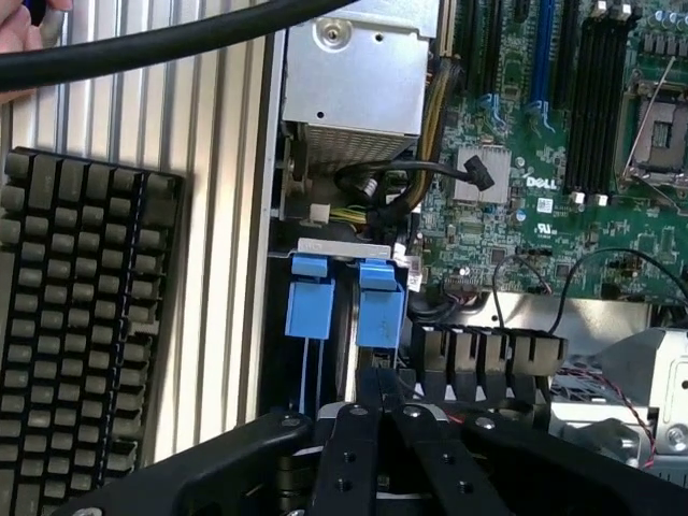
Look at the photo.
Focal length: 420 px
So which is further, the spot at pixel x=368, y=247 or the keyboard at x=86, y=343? The keyboard at x=86, y=343
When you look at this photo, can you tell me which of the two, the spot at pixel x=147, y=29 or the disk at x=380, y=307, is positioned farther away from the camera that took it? The spot at pixel x=147, y=29
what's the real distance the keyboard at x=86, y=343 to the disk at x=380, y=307 Approximately 24.1cm
